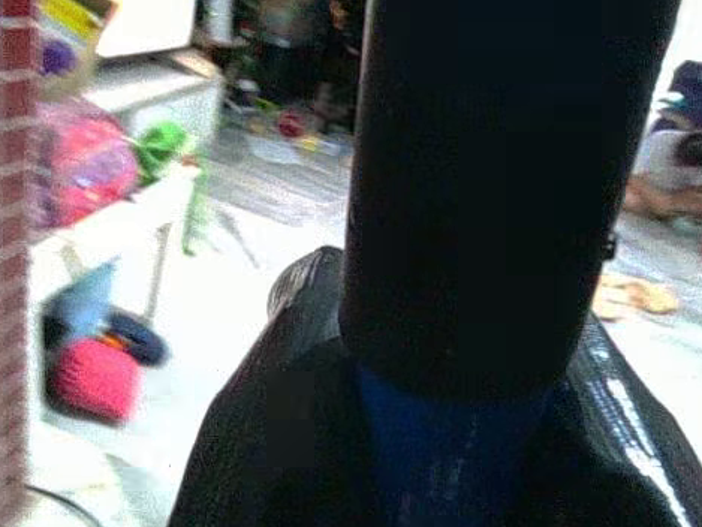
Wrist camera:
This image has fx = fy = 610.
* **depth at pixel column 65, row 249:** 33.9 in.
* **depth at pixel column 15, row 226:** 26.8 in.
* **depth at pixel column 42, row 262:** 32.2 in.
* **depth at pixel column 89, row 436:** 40.9 in.
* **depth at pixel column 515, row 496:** 2.6 in.
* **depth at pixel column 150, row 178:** 41.2 in.
